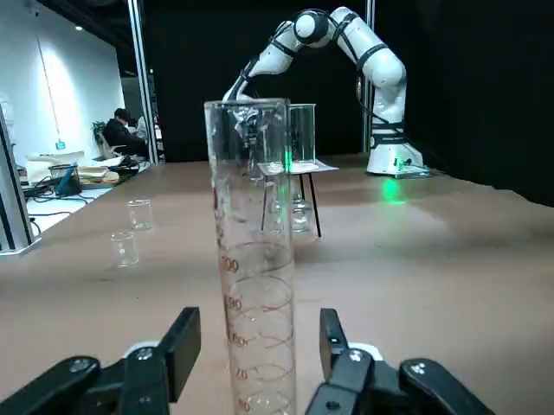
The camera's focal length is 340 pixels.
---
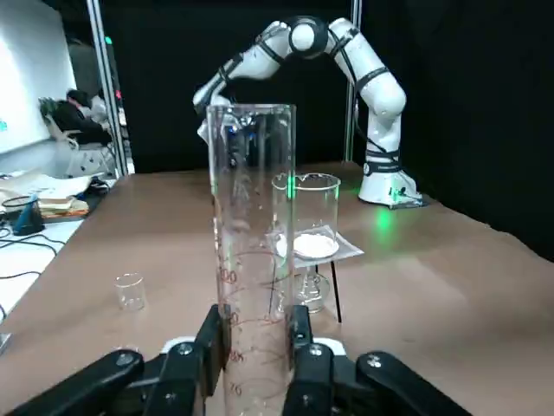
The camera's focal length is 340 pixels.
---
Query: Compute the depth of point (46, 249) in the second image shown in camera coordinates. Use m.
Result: Its depth is about 0.88 meters.
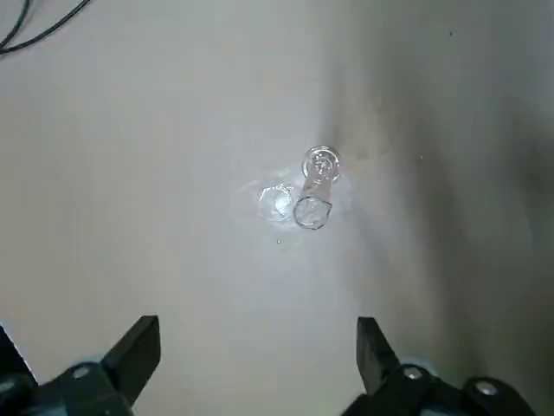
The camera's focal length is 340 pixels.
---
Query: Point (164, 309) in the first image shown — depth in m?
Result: 0.43 meters or so.
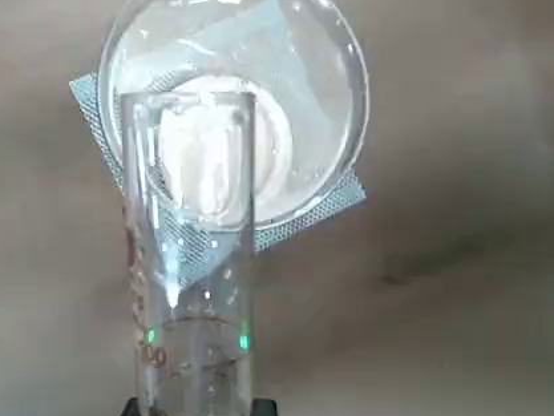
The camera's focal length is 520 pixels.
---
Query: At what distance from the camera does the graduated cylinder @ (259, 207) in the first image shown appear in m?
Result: 0.12 meters.
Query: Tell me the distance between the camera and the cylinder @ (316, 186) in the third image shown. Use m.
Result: Maybe 0.52 meters.
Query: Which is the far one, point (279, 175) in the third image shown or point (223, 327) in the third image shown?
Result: The farther one is point (223, 327) in the third image shown.
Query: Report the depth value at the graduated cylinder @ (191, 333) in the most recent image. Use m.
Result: I'd say 0.13 meters.
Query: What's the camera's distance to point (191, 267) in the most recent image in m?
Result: 0.12 meters, roughly.
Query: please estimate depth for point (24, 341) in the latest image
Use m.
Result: 0.38 meters from the camera.
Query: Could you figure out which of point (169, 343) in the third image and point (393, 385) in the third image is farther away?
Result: The farther one is point (169, 343) in the third image.
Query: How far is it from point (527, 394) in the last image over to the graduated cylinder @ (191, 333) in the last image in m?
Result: Roughly 0.44 meters.
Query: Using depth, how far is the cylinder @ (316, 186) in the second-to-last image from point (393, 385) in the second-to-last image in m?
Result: It comes to 0.44 meters.
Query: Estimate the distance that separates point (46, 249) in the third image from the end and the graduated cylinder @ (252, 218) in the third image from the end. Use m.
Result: About 0.97 meters.
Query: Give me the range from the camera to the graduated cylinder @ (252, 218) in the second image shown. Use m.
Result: Roughly 0.12 meters.
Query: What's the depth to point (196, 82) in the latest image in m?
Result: 0.25 meters, roughly.
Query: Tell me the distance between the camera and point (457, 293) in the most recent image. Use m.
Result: 0.46 meters or so.
